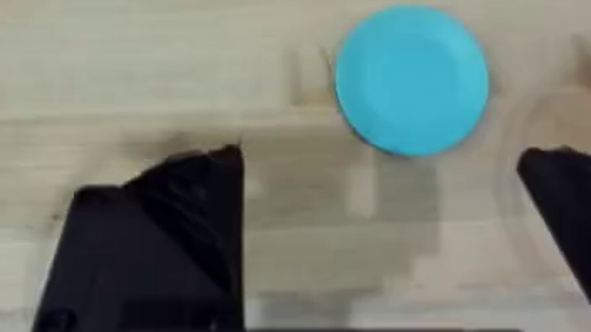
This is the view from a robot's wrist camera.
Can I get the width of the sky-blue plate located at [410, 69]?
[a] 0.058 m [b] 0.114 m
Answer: [b] 0.114 m
